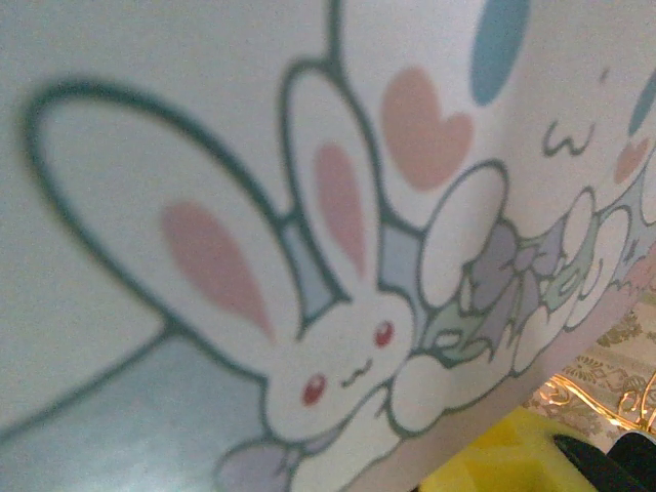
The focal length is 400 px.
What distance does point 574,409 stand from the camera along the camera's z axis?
521 millimetres

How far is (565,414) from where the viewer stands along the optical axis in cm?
52.8

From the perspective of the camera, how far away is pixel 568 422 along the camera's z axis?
1.730ft

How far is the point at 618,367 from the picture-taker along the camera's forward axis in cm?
51.1

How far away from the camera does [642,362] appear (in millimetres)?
501
